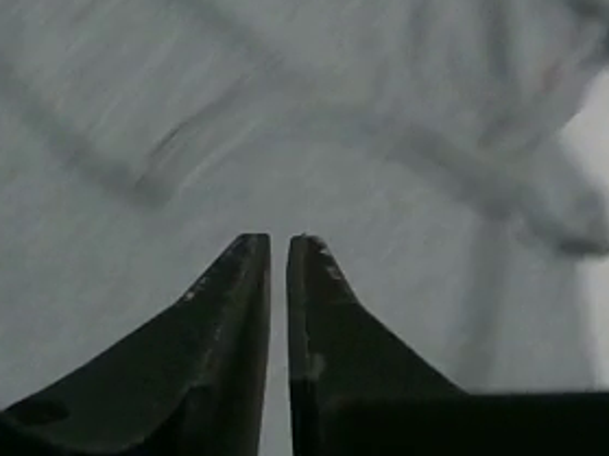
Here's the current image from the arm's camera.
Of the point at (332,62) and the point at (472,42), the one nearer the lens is the point at (332,62).
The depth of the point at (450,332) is thirty-nine centimetres.
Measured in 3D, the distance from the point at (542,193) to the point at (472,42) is nine centimetres.
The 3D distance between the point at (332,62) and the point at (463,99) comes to nine centimetres.
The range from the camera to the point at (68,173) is twenty-seven centimetres.
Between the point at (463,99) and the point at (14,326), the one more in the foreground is the point at (14,326).
